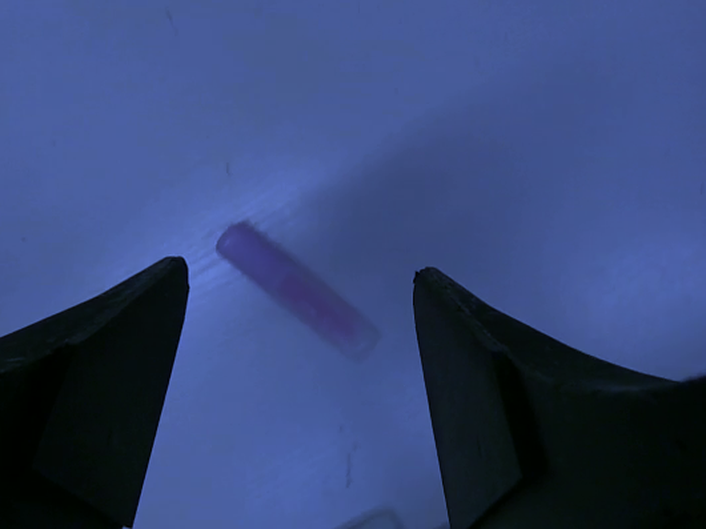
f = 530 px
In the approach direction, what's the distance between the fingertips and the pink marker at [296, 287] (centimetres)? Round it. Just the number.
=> 9
